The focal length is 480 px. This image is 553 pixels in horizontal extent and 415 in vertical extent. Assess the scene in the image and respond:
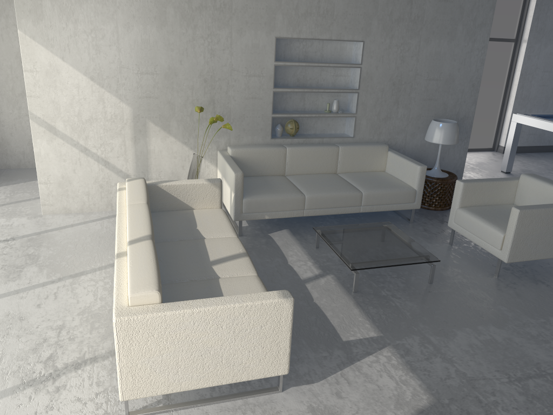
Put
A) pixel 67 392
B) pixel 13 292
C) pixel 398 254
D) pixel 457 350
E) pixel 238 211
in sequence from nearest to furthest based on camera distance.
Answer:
pixel 67 392, pixel 457 350, pixel 13 292, pixel 398 254, pixel 238 211

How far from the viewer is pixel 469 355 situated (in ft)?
9.30

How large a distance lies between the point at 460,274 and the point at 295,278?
1332 mm

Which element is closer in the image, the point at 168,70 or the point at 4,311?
the point at 4,311

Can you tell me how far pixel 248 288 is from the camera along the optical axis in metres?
2.69

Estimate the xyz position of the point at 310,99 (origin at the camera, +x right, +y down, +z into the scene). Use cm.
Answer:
(36, -115, 510)

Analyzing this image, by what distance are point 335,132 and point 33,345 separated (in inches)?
144

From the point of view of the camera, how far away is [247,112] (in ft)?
15.5

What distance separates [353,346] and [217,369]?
38.0 inches

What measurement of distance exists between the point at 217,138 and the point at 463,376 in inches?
122

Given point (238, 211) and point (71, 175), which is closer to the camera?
point (238, 211)

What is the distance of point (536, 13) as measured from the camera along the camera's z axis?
713 centimetres

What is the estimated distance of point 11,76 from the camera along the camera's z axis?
17.9 ft

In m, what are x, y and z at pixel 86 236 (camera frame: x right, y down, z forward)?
(-1.63, 0.25, 4.12)

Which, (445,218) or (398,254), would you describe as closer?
(398,254)

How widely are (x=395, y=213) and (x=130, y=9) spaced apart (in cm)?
318

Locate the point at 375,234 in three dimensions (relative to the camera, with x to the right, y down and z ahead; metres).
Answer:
(0.82, 0.22, 3.98)

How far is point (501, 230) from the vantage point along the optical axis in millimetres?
3709

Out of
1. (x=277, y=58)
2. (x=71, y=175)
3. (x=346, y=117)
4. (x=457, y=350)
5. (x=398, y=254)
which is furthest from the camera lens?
(x=346, y=117)

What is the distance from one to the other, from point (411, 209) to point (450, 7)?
2.15 meters

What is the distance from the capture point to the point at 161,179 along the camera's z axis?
4.72m

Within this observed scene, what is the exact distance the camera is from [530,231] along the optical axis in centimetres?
361

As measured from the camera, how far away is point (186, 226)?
3466mm
